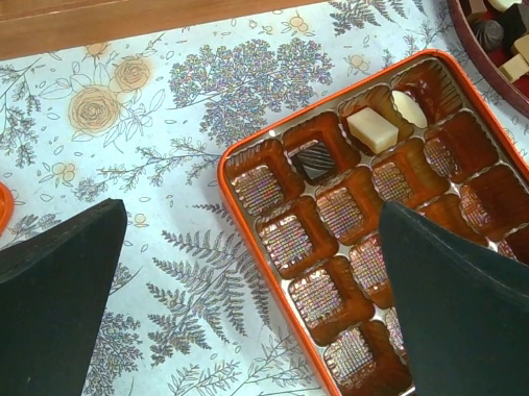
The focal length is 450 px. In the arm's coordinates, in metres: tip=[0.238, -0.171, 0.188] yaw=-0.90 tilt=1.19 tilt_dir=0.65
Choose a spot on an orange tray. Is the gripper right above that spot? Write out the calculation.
Orange tray: pixel (454, 172)
Where the gripper would land: (242, 254)
Error right in the image ≈ 0.154 m
Error up in the image ≈ 0.057 m
Image right, in the arm's axes = (cos(yaw), sin(yaw)) = (cos(-0.90), sin(-0.90)) = (0.622, -0.783)
Image up, in the arm's axes = (-sin(yaw), cos(yaw)) = (0.783, 0.622)
Move = error right * image right + error up * image up = 0.154 * (0.622, -0.783) + 0.057 * (0.783, 0.622) = (0.140, -0.085) m
Target = tip + move = (0.238, -0.171) + (0.140, -0.085) = (0.378, -0.256) m
Length of the move = sqrt(0.140^2 + (-0.085)^2) = 0.164 m
Lined up (within 0.02 m)? 0.164 >= 0.02, so no
